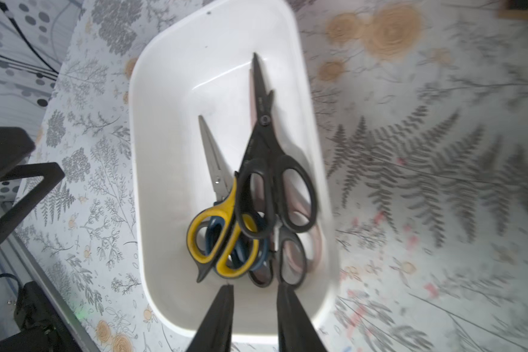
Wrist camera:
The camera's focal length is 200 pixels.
Do you have the box in sight? True or false? true
